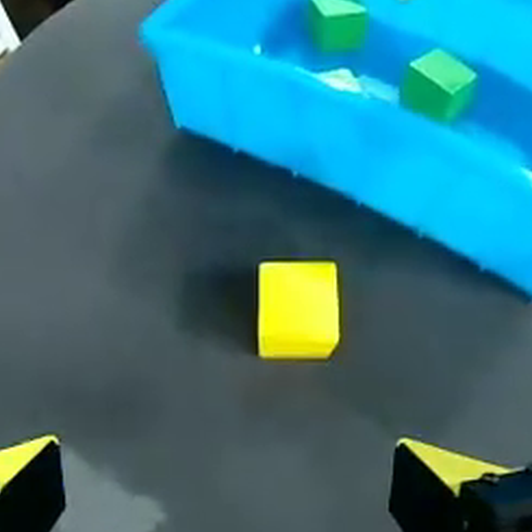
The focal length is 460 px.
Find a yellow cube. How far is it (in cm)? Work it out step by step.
Pixel: (298, 292)
Opposite edges: (259, 311), (337, 311)
Size in the image = 337 - 259 = 78 px
True size ≈ 2.9 cm
Distance = focal length · true size / size in the image = 460 · 2.9 / 78 = 17.1 cm
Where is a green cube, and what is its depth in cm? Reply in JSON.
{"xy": [337, 18], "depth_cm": 23.4}
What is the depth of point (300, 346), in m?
0.175
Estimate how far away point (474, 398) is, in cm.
17.7
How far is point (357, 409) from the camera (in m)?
0.182
